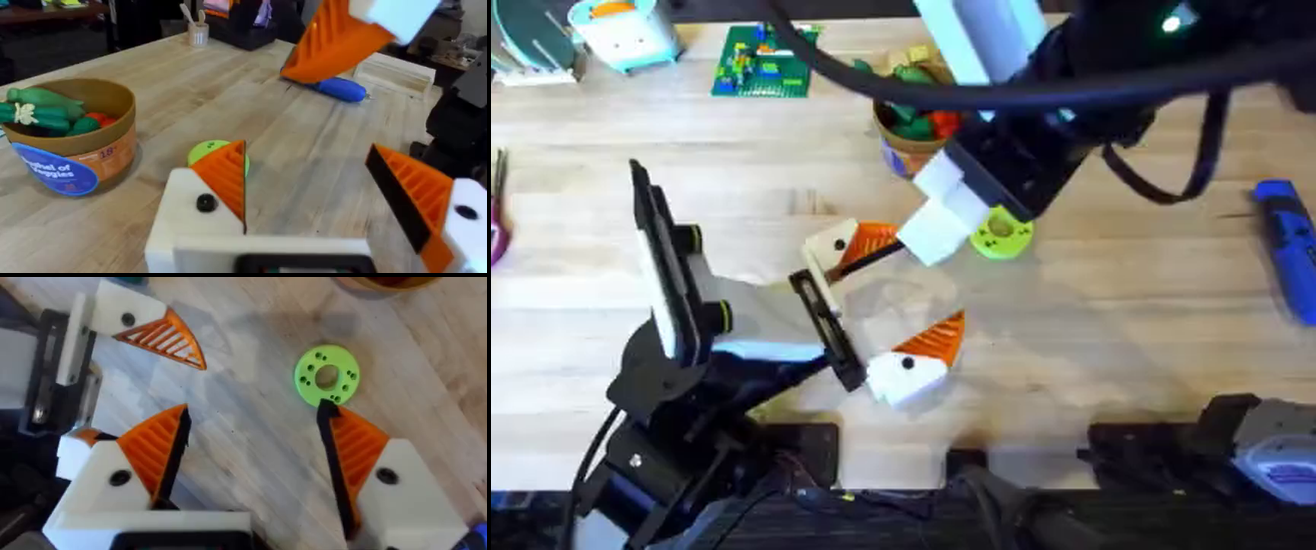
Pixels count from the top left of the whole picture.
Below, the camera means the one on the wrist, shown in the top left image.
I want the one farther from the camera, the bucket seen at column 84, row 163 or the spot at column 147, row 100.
spot at column 147, row 100
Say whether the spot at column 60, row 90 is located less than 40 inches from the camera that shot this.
yes
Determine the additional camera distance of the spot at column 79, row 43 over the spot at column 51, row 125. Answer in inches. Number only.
102.2
